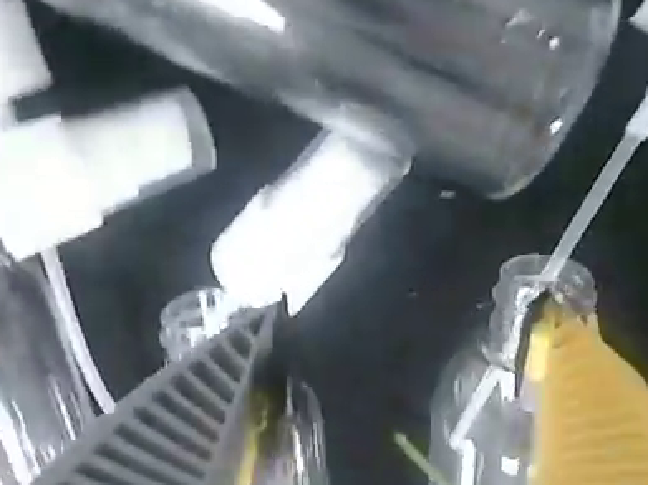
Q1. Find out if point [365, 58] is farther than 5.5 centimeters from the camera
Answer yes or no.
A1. yes

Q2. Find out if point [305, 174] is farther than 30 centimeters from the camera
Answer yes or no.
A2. no

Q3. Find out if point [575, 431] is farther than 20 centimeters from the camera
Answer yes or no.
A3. no

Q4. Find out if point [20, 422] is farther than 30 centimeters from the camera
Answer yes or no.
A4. no

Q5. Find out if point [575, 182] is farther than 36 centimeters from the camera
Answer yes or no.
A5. no

